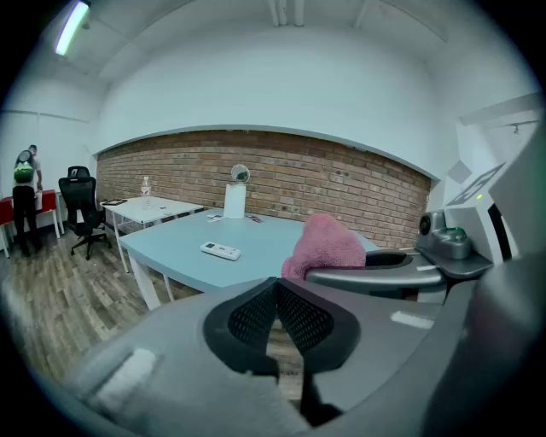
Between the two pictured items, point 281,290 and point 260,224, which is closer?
point 281,290

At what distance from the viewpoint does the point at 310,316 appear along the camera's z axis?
0.062 meters

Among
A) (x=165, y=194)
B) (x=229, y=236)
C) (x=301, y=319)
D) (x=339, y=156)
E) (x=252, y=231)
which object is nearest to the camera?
(x=301, y=319)

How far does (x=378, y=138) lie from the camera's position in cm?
73.7

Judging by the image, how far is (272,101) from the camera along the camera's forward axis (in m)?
0.767

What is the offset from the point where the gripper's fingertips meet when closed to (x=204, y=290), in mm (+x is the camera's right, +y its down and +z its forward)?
(-182, 131, 150)

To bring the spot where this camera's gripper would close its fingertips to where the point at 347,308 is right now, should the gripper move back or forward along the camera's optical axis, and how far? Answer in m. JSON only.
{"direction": "back", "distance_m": 0.058}

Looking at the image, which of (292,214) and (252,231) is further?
(292,214)

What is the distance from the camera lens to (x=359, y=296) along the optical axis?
6.2 cm

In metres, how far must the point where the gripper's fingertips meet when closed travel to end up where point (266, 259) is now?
0.308

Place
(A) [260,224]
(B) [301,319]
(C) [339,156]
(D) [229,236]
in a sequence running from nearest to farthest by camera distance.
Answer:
(B) [301,319], (D) [229,236], (A) [260,224], (C) [339,156]

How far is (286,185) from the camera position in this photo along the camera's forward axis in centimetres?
98.8

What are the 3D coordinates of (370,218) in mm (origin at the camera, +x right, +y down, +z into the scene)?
(813, 33, 966)

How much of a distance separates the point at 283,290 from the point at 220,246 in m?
0.366

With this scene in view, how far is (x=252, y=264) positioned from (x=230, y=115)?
1.041 meters

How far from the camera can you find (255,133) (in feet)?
3.089

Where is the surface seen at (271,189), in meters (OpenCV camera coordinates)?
(-0.037, -0.194, 1.003)

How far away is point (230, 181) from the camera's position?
1.024m

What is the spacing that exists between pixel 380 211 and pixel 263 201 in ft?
3.344

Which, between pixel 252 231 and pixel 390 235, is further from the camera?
pixel 390 235

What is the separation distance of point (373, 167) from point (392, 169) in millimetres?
212

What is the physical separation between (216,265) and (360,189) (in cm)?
111.0

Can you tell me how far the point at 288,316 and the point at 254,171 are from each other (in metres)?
1.021

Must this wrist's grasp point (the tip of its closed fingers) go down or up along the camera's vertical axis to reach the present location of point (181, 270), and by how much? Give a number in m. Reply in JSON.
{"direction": "down", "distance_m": 0.089}

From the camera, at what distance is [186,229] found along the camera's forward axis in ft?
1.697

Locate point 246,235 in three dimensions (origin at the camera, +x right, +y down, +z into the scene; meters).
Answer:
(-0.137, 0.097, 0.585)

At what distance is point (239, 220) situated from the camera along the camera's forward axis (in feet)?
2.586
